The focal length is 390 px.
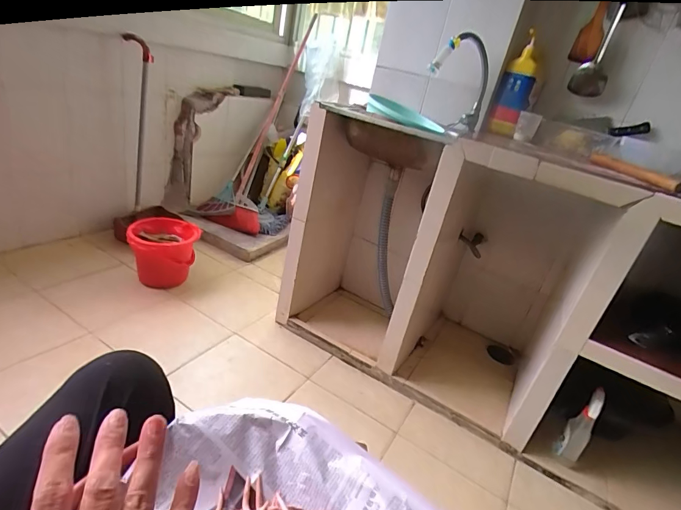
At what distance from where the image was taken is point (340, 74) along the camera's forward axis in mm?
2045

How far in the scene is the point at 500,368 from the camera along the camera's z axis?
143.1cm

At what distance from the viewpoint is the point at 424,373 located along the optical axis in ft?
4.267

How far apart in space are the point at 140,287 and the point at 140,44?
94.8 cm

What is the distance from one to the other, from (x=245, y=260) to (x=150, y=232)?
445 mm

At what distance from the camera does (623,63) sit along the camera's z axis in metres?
1.096

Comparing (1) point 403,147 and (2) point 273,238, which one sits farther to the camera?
(2) point 273,238

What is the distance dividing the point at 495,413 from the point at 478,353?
1.032ft

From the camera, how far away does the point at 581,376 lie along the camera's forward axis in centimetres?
97.9

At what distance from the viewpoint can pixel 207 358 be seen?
1264 millimetres

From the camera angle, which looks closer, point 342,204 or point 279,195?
point 342,204

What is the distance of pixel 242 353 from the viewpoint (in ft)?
4.261

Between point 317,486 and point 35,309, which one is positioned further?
point 35,309

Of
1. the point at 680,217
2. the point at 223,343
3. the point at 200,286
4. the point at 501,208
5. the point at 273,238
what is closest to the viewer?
the point at 680,217

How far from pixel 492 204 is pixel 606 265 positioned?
0.583 m

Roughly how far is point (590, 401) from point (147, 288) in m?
1.499

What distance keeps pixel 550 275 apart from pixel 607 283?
1.588ft

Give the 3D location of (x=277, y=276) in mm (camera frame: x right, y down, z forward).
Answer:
(-290, 99, 1808)

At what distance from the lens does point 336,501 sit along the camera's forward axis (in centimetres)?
43.3

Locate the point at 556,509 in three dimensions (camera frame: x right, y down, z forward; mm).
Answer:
(538, 633, 979)

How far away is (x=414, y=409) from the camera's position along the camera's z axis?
1.180 metres

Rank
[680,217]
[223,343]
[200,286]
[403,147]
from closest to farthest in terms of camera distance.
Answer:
[680,217] → [403,147] → [223,343] → [200,286]

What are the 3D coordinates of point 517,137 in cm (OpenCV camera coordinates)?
(52.7, -35.0, 117.4)
